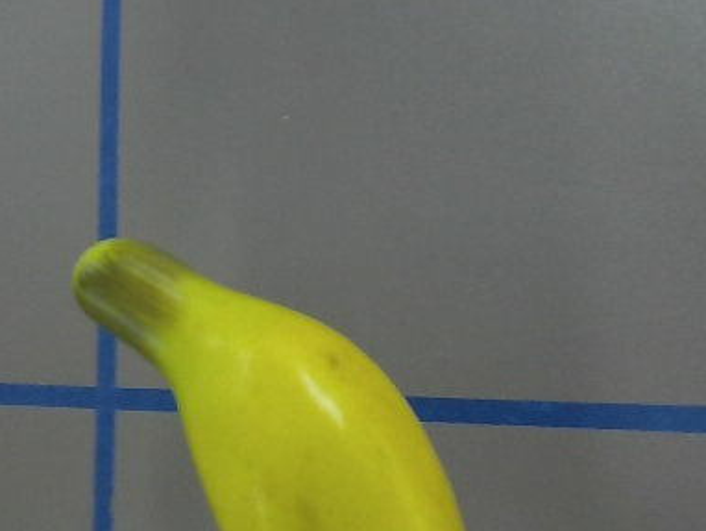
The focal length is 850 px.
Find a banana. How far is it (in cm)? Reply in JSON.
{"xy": [326, 485], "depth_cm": 13.0}
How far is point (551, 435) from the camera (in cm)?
34.5
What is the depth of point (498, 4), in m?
0.377
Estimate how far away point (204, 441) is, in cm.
13.9
